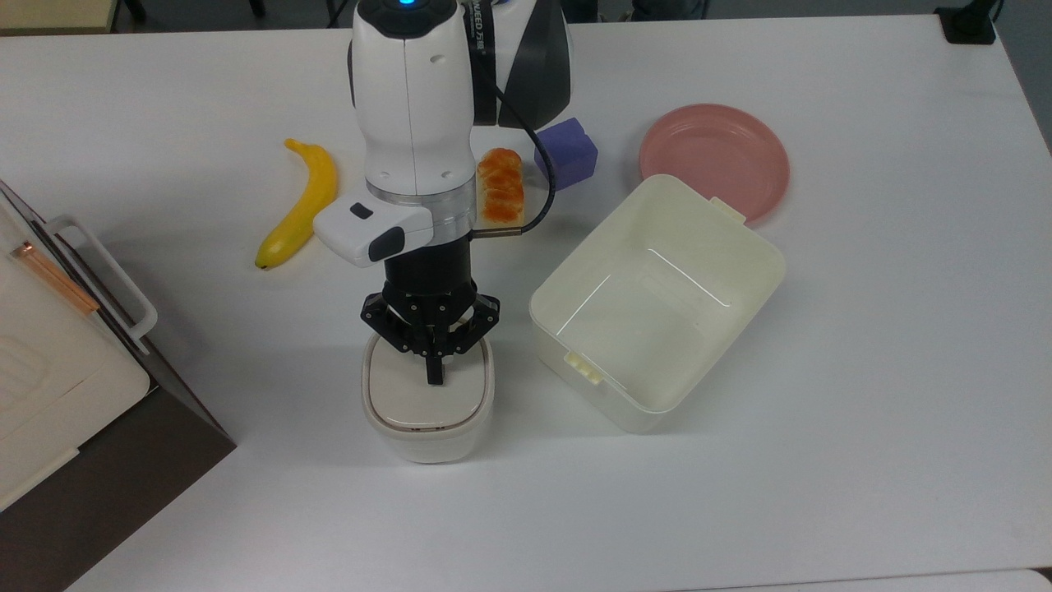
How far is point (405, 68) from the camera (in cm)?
49.6
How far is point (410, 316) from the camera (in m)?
0.655
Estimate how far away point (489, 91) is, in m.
0.593
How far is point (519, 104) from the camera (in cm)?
60.2
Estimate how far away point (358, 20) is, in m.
0.500
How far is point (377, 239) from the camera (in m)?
0.546
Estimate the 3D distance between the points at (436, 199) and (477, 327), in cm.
15.4
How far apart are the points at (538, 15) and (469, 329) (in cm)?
27.9
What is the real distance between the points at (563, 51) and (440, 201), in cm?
16.1
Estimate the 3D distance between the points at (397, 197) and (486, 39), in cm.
14.6
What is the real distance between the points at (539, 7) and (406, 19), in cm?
14.2
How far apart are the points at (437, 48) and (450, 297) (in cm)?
22.9
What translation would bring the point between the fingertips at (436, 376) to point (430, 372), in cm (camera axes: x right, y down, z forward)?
-0.4, -0.7, -1.9
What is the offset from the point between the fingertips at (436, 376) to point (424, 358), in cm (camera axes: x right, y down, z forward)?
-0.9, -2.0, -2.4
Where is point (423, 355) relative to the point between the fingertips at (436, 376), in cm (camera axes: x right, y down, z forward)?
-0.8, -2.4, -3.3
